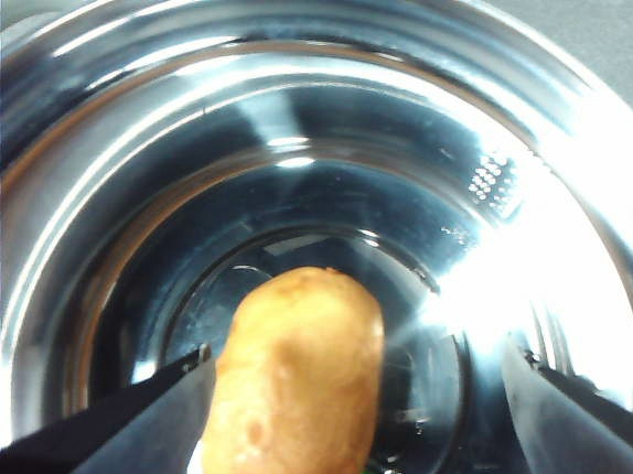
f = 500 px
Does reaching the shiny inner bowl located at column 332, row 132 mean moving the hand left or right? From what I can see, left.
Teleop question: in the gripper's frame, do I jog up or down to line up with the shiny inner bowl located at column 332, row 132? Shift up.
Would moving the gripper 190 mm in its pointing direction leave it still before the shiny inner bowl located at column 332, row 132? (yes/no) No
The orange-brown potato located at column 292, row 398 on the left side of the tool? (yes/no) Yes
